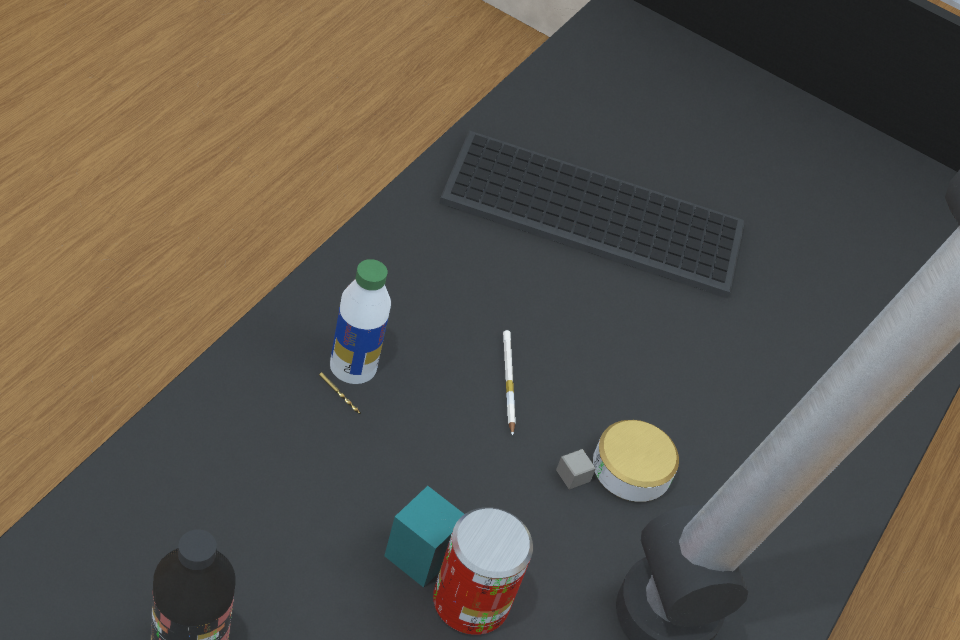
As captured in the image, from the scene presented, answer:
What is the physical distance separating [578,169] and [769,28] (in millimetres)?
396

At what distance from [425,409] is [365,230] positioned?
10.25 inches

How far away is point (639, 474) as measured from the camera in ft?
4.849

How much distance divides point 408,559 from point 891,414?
609mm

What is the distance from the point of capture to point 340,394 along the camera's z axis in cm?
151.3

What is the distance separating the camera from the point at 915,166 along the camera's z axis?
1.951 m

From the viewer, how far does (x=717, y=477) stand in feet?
5.051

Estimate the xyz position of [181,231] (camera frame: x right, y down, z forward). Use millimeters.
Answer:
(-583, -173, 2853)

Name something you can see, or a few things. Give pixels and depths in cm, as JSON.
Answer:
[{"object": "pencil", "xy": [509, 380], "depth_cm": 156.3}, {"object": "bottle", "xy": [361, 324], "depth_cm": 145.8}]

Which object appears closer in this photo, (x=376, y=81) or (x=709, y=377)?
(x=709, y=377)

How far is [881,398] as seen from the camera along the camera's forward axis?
44.89 inches

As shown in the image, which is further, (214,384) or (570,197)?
(570,197)

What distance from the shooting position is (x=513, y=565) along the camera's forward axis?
1289mm

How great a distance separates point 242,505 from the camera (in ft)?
4.613

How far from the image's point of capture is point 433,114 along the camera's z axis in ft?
10.572

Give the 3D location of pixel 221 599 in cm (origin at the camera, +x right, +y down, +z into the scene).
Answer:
(-21.2, 22.9, 119.5)

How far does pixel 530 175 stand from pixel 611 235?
5.03 inches

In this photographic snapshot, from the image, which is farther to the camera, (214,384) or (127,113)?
(127,113)
